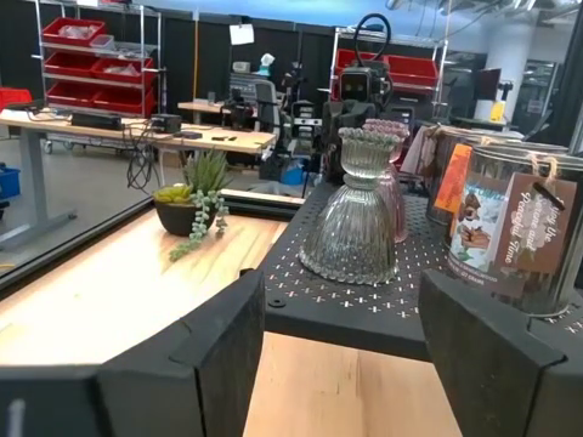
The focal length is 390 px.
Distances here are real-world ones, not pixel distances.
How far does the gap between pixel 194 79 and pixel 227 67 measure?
0.42 metres

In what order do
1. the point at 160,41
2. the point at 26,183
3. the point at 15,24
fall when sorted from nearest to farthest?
the point at 26,183 < the point at 15,24 < the point at 160,41

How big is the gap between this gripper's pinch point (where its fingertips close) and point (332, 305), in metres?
0.11

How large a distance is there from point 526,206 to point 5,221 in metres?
3.43

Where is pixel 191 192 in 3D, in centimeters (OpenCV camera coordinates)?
(-16.1, -4.2, 64.2)

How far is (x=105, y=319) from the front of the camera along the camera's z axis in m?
0.41

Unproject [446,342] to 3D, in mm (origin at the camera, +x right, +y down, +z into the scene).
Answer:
(35, 28, 87)

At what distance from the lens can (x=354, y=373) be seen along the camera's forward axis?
0.36 meters

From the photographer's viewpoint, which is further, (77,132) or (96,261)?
(77,132)

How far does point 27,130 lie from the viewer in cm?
246.9

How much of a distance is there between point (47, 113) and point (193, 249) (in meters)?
2.29

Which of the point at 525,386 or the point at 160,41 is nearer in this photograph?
the point at 525,386

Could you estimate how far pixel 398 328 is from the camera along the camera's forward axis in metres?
0.20

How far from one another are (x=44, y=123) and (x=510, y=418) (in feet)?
8.20

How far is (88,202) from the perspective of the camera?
331.5 cm

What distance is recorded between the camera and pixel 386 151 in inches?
9.59

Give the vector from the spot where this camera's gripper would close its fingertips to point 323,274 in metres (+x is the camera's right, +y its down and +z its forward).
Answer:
(0.005, 0.015, 0.137)

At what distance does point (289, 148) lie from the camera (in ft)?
11.68

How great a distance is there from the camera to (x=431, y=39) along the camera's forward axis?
4.42 metres

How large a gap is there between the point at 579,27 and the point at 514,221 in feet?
2.08

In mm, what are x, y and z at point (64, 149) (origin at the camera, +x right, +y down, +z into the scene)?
(-2695, -818, 4788)

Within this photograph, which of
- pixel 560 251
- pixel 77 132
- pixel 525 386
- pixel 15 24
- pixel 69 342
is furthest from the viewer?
pixel 15 24

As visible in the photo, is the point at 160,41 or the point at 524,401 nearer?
the point at 524,401

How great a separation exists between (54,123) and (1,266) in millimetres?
878

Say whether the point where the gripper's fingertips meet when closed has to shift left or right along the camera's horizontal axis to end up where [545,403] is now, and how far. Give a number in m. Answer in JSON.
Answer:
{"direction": "right", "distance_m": 0.023}

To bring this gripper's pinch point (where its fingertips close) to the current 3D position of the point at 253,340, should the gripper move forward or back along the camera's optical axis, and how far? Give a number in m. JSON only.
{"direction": "back", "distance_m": 0.019}

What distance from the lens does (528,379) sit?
0.06m
